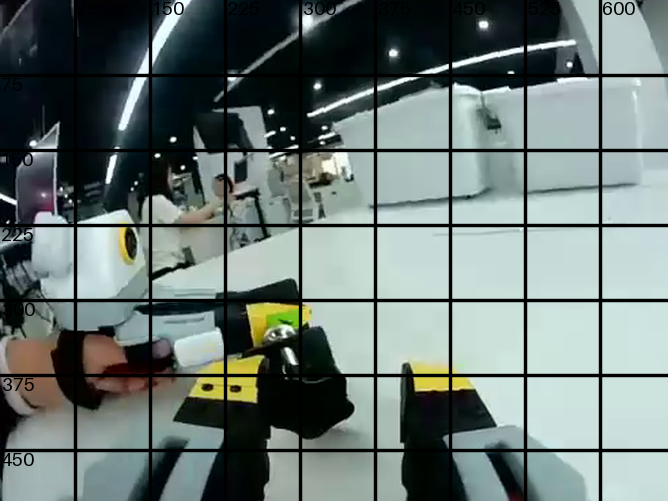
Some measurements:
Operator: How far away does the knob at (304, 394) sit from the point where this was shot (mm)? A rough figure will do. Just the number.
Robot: 98
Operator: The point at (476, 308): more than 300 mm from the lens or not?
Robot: No
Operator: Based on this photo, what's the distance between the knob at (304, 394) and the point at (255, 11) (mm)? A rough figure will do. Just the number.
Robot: 3519
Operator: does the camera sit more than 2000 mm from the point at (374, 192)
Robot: No
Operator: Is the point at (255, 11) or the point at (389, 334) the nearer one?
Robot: point at (389, 334)
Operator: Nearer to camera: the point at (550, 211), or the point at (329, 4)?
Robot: point at (550, 211)
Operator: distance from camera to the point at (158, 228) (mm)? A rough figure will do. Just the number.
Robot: 1374
